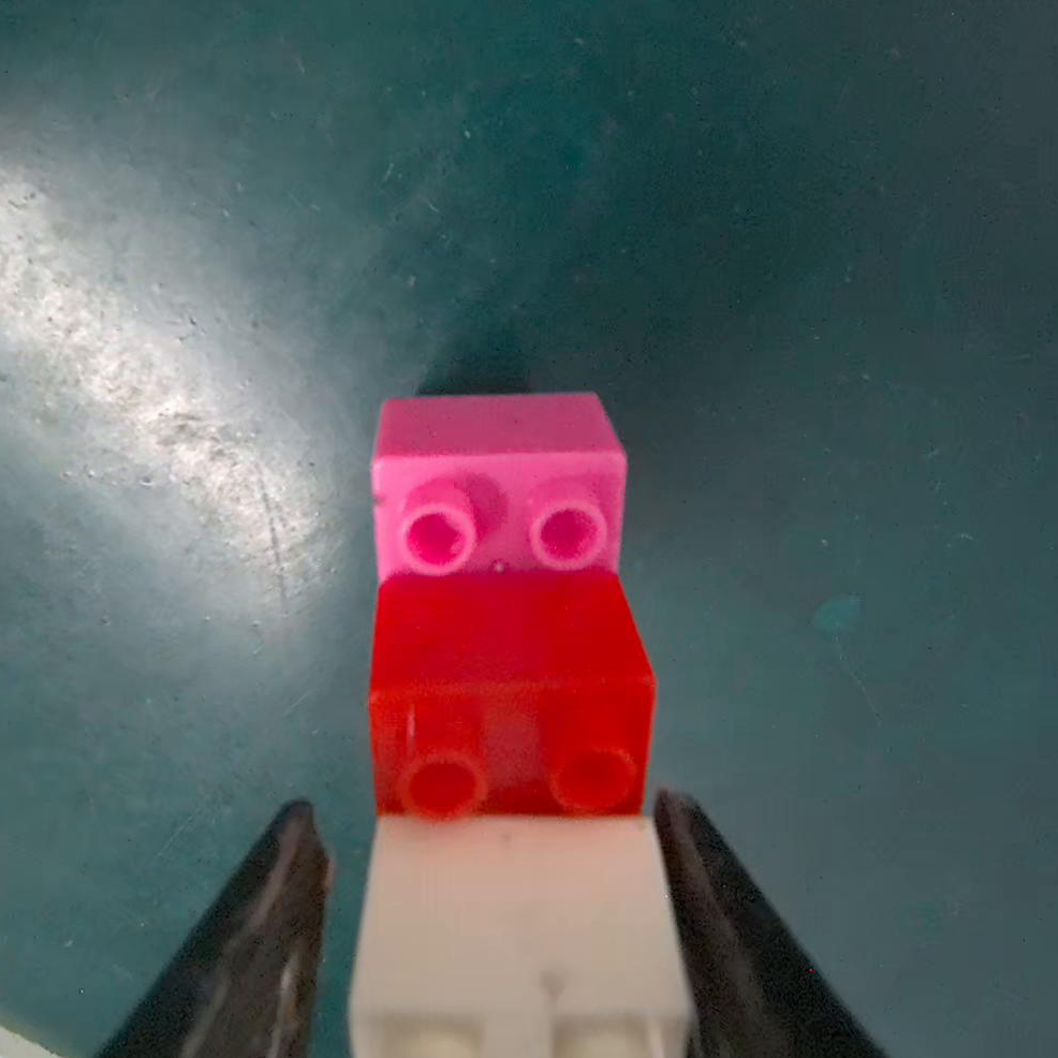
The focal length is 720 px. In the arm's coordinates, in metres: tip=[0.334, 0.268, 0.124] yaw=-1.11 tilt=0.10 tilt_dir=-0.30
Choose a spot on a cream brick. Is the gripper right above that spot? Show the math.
Cream brick: at (519, 929)
Going straight down, the gripper lands at: (445, 463)
Gap right in the picture ≈ 0.004 m
Gap up in the picture ≈ 0.009 m (measured parallel to the ground, though from here the point appears below the landing spot)
Picture right, in the arm's axes = (cos(yaw), sin(yaw)) = (cos(-1.11), sin(-1.11)) = (0.445, -0.896)
Picture up, in the arm's axes = (-sin(yaw), cos(yaw)) = (0.896, 0.445)
Move = gap right · picture right + gap up · picture up = 0.004 · (0.445, -0.896) + 0.009 · (0.896, 0.445) = (0.010, 0.000) m
Target = tip + move = (0.334, 0.268) + (0.010, 0.000) = (0.344, 0.268) m
Distance to move = √(0.010² + 0.000²) = 0.010 m
Lined up (within 0.02 m)? 0.010 < 0.02, so yes
